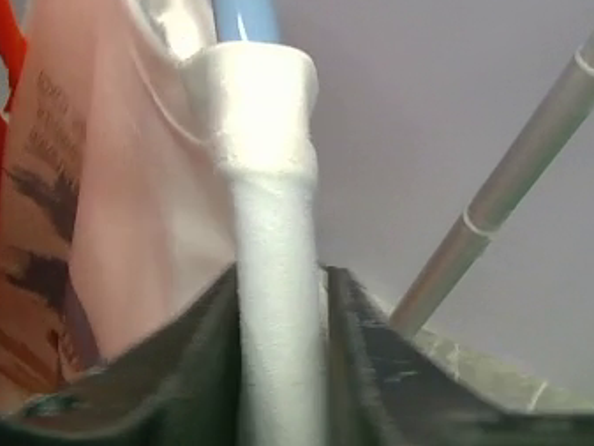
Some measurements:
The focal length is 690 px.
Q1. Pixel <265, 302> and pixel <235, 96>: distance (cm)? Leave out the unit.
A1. 3.4

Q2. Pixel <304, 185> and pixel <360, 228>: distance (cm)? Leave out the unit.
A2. 51.2

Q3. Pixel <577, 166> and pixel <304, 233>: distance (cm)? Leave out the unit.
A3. 43.6

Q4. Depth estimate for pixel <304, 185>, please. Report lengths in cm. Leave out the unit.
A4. 11.5

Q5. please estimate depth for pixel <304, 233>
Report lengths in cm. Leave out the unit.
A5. 11.4

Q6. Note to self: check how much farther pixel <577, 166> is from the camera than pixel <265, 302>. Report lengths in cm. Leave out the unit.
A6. 38.7

